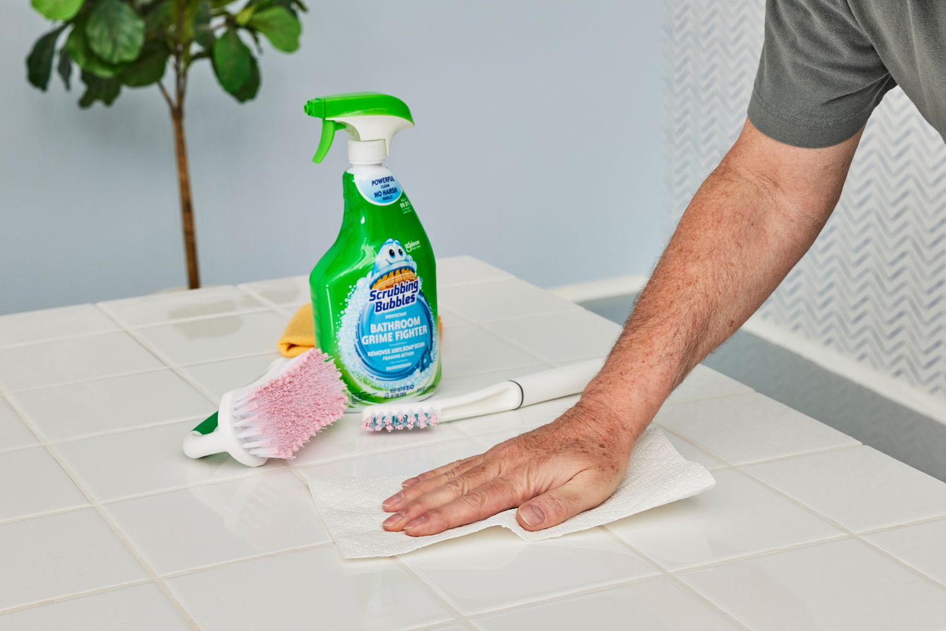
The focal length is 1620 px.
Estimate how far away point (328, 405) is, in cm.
132.8
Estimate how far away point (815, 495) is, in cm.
121.5
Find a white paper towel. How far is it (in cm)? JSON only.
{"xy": [629, 498], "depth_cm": 120.7}
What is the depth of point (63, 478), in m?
1.280
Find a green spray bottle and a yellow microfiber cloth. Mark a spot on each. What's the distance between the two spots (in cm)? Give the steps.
Green spray bottle: at (376, 263), depth ≈ 135.6 cm
Yellow microfiber cloth: at (306, 333), depth ≈ 154.8 cm
Offset across the image ≈ 9.9 cm
Depth offset = 154.8 − 135.6 = 19.2 cm
Distance = √(offset across the image² + depth offset²) = √(9.9² + 19.2²) = 21.6 cm
